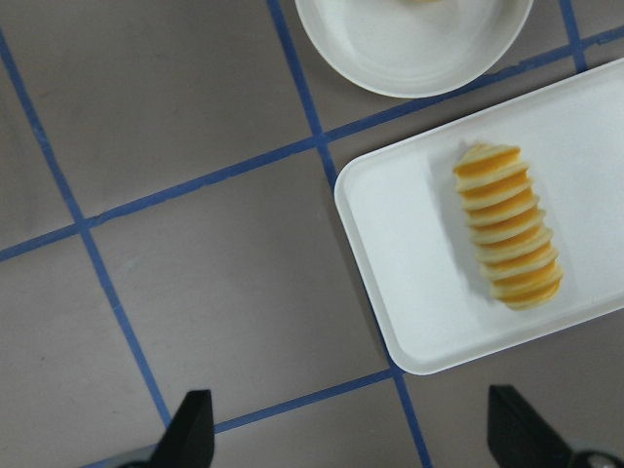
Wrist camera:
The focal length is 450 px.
Operator: Which object lies further away from the lens, pixel (590, 448) or pixel (527, 117)?
Robot: Pixel (590, 448).
Operator: Estimate depth: pixel (258, 373). Measure in mm.
Robot: About 457 millimetres.
Operator: What's the camera depth reading for pixel (597, 161)? Measure in mm.
Robot: About 413 millimetres.
Operator: How far is pixel (4, 331) from where the picture was taken? Measure in mm.
Robot: About 451 millimetres.
Operator: What distance separates pixel (258, 373) from pixel (527, 117)? Measure in mm.
Robot: About 352 millimetres.
